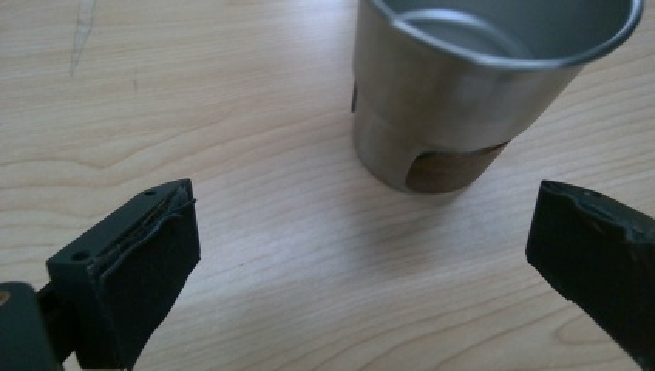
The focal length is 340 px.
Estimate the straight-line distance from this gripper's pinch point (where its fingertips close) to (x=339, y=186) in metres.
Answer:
0.044

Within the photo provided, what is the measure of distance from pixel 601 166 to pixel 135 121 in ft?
0.767

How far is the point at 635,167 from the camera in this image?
0.531 ft

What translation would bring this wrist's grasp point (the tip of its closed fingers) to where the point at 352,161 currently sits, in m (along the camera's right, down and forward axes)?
(0.002, -0.014, 0.050)

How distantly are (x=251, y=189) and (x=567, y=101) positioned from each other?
173mm

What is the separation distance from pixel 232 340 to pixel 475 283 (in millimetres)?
99

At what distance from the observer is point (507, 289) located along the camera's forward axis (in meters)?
0.136

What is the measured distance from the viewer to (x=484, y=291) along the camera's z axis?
136 mm

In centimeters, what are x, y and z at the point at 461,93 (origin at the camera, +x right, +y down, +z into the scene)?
(3.6, -2.5, 9.0)

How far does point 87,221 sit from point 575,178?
0.226 metres

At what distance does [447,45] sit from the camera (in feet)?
0.258

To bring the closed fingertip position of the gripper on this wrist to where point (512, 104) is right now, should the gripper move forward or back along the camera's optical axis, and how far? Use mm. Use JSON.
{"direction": "back", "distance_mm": 21}

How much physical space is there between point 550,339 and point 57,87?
0.265 metres

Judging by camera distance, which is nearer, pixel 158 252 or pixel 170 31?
pixel 158 252

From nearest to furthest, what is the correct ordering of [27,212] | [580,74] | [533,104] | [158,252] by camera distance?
[158,252], [533,104], [27,212], [580,74]

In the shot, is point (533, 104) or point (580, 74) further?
point (580, 74)

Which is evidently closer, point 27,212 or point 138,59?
point 27,212

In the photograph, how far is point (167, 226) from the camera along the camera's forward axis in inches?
2.88

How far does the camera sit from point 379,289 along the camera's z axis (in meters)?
0.136

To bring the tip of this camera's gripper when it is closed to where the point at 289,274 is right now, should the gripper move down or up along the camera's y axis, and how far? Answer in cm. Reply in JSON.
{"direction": "down", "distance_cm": 3.4}

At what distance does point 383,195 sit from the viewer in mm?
154

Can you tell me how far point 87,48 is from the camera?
195mm

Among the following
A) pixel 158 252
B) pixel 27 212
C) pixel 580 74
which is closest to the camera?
pixel 158 252

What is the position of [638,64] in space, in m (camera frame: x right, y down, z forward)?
(0.179, -0.070, 0.192)

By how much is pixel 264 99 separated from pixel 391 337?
0.129 metres

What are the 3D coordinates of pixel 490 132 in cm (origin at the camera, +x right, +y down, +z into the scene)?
(5.1, -1.7, 10.4)

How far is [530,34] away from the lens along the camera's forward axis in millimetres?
133
